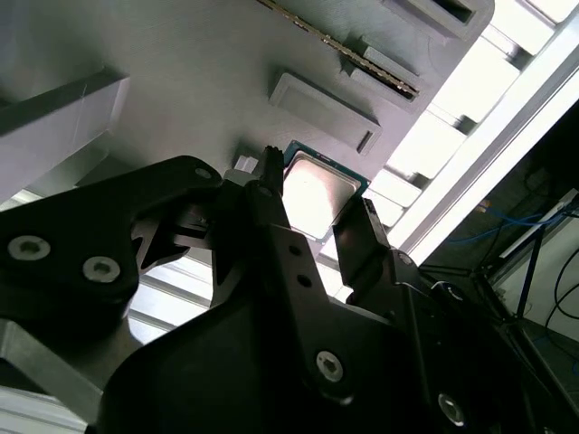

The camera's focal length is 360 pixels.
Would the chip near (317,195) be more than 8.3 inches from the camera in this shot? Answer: no
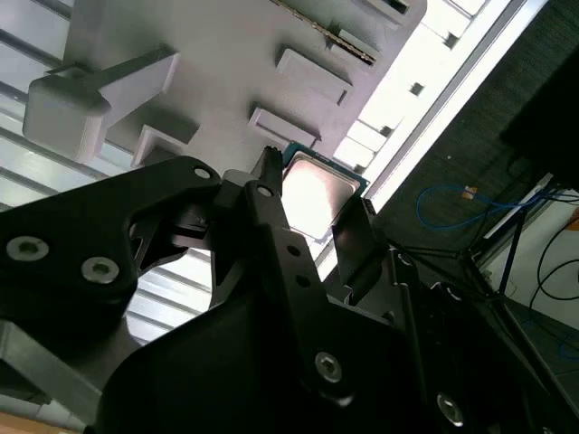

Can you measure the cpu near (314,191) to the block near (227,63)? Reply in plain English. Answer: The real-world distance between the cpu near (314,191) and the block near (227,63) is approximately 7 inches.
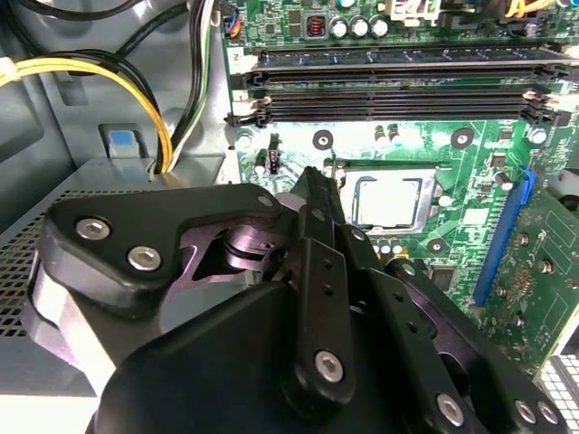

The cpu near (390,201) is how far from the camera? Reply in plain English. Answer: In camera coordinates, the cpu near (390,201) has a depth of 8 inches.
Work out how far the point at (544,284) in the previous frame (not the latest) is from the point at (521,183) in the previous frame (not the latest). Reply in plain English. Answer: Between the point at (544,284) in the previous frame (not the latest) and the point at (521,183) in the previous frame (not the latest), the distance is 16 inches.
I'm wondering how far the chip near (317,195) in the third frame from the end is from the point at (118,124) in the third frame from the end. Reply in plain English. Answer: The distance separating the point at (118,124) in the third frame from the end and the chip near (317,195) in the third frame from the end is roughly 5 inches.
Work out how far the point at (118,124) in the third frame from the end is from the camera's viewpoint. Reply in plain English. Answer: The point at (118,124) in the third frame from the end appears at a camera distance of 8 inches.
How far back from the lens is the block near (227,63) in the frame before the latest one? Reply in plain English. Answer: The picture puts the block near (227,63) in the frame before the latest one at a depth of 10 inches.
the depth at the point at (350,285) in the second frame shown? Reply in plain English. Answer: The depth of the point at (350,285) in the second frame shown is 5 inches.
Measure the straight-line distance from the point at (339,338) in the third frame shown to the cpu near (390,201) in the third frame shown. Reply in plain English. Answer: The estimated distance from the cpu near (390,201) in the third frame shown to the point at (339,338) in the third frame shown is 6 inches.
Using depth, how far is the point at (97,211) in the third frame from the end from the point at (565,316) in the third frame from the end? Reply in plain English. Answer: The 3D distance between the point at (97,211) in the third frame from the end and the point at (565,316) in the third frame from the end comes to 65 inches.
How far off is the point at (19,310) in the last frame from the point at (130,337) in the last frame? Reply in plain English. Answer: The real-world distance between the point at (130,337) in the last frame and the point at (19,310) in the last frame is approximately 3 inches.
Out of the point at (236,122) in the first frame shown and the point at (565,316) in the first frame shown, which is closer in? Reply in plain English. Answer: Between the point at (236,122) in the first frame shown and the point at (565,316) in the first frame shown, the one that comes first in depth is the point at (236,122) in the first frame shown.
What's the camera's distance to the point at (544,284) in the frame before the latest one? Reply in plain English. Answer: The distance from the camera to the point at (544,284) in the frame before the latest one is 53 inches.
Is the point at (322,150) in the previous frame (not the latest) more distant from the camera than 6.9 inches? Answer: yes
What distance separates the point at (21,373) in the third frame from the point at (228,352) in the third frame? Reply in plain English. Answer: The straight-line distance between the point at (21,373) in the third frame and the point at (228,352) in the third frame is 3 inches.
